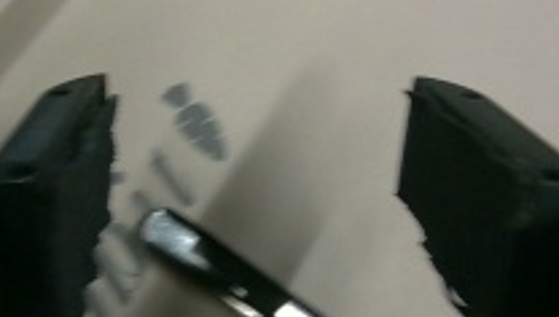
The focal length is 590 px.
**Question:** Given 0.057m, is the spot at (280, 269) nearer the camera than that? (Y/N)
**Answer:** N

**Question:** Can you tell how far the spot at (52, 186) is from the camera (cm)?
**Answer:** around 6.6cm

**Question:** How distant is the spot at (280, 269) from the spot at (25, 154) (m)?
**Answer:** around 0.071m

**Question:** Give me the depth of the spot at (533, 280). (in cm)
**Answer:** around 7.7cm

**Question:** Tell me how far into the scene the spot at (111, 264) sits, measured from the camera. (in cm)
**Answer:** around 11.8cm

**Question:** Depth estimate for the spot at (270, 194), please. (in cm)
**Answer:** around 13.1cm

